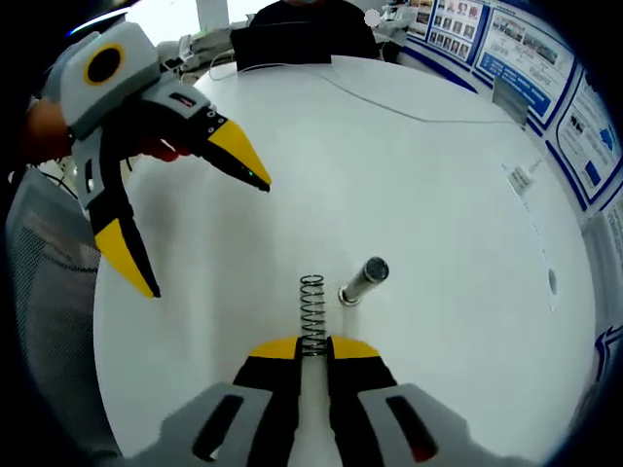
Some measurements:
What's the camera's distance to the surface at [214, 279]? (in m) 0.134 m
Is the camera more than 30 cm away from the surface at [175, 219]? No
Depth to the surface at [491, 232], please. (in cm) 16.5 cm
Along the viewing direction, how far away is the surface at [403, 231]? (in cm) 15.9 cm
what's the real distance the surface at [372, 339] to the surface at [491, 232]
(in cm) 17.9 cm
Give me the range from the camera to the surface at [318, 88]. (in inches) 10.8 in
